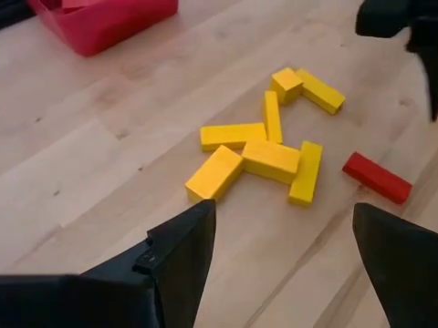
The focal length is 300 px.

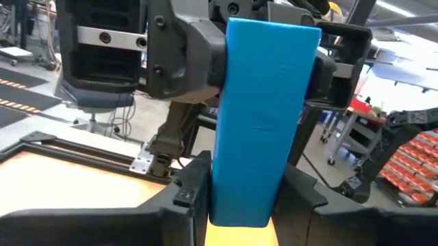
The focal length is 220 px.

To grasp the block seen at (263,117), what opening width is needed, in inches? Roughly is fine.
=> Roughly 1 in.
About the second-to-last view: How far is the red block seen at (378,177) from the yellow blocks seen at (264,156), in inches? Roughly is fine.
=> Around 5 in.
